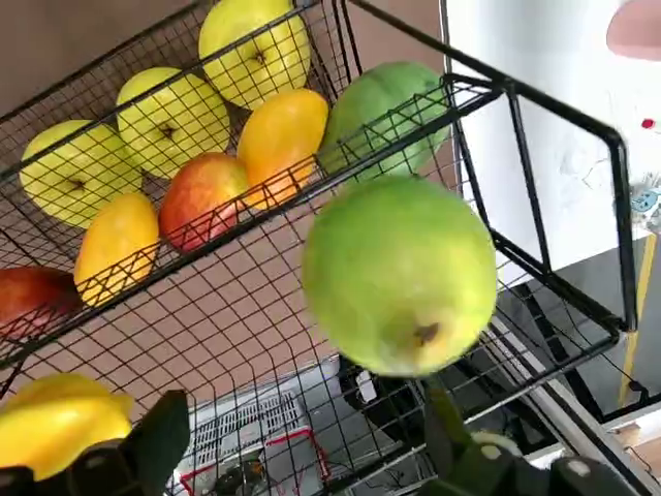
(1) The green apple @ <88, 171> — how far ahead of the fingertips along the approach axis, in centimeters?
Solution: About 25 centimeters
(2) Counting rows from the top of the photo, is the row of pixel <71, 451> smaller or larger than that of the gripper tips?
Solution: Larger
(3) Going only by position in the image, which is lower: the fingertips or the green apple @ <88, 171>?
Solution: The fingertips
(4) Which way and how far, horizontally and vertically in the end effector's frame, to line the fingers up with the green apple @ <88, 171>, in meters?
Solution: 0.23 meters to the left; 0.10 meters up
